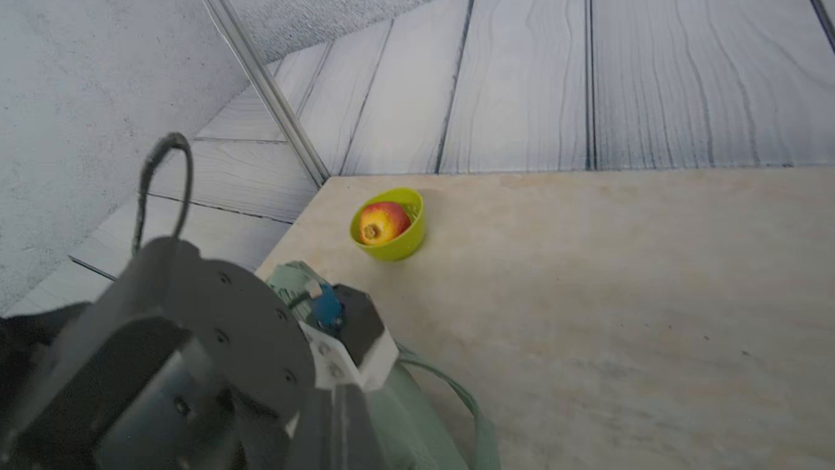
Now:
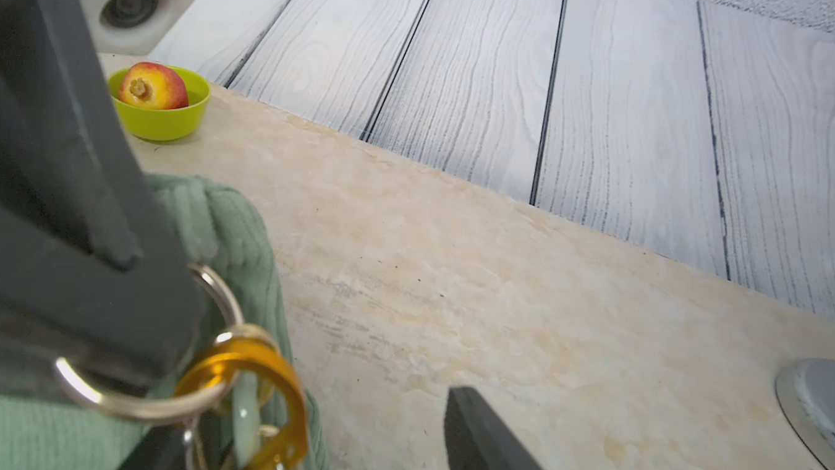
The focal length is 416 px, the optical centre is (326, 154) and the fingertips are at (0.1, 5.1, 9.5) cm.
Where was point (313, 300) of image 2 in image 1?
[579, 390]
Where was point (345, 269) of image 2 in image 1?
[606, 344]
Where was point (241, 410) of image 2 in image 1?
out of view
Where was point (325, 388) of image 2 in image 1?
out of view
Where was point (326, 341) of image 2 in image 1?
[604, 434]
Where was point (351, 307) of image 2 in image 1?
[625, 390]
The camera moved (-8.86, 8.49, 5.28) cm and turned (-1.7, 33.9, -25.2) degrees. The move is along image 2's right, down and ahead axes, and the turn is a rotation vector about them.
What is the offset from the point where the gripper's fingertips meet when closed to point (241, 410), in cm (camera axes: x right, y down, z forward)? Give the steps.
Same point in image 1: out of view, so can't triangulate
Depth ≈ 8.0 cm
Right of the camera ≈ -1.6 cm
Down from the camera ≈ 4.6 cm
Offset = (right, down, depth) − fingertips = (-1.6, 4.6, 8.0) − (0.1, 5.1, 9.5) = (-1.7, -0.5, -1.5) cm
Between the fingers? maybe
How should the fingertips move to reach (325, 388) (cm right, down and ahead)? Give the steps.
Same point in image 1: out of view, so can't triangulate
Depth ≈ 27.3 cm
Right of the camera ≈ -0.1 cm
Down from the camera ≈ 14.2 cm
Offset = (right, down, depth) − fingertips = (-0.1, 14.2, 27.3) − (0.1, 5.1, 9.5) = (-0.2, 9.1, 17.8) cm
Between the fingers? no
